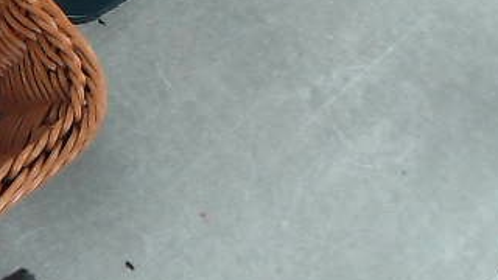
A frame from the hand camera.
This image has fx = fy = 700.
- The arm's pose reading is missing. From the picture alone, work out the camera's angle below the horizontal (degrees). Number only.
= 66
